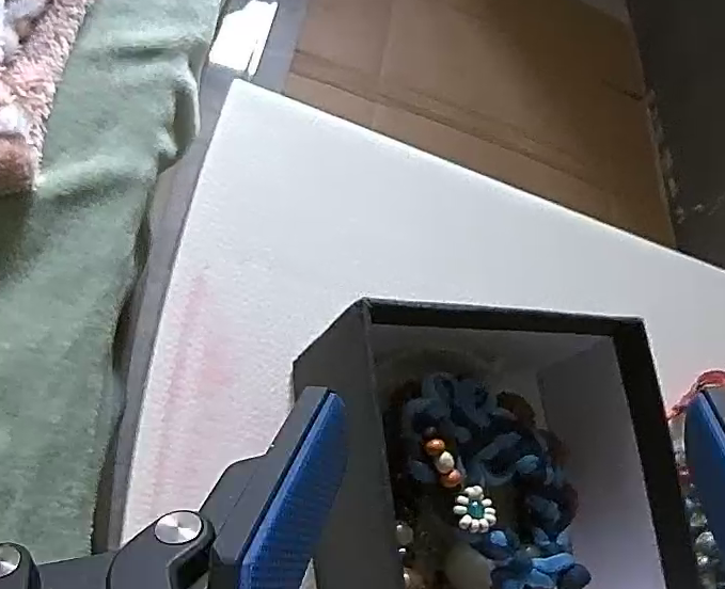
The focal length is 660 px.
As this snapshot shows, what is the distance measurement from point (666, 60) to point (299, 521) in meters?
1.298

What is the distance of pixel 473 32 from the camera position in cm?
103.3

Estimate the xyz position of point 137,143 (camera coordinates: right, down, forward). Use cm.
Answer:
(-8.7, -5.4, 23.5)

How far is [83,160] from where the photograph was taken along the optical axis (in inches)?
8.57

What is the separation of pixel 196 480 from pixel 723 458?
14.7 cm

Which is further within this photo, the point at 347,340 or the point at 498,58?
the point at 498,58

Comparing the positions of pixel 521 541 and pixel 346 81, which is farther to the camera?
pixel 346 81

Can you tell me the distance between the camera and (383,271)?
24.4 cm

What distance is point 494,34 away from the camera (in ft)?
3.459

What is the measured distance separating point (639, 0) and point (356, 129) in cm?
130.4

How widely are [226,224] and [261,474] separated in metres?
0.139

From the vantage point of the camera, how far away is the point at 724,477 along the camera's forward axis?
0.088 meters

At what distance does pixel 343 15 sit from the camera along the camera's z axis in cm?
92.7

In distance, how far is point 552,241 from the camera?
0.286m

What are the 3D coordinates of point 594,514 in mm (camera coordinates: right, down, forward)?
(78, 80, 214)

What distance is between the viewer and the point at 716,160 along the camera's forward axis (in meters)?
0.969

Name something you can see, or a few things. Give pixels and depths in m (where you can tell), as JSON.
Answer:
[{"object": "black box", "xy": [657, 424], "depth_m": 0.195}, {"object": "blue knotted bracelet", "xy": [495, 446]}]

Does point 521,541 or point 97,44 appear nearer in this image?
point 521,541
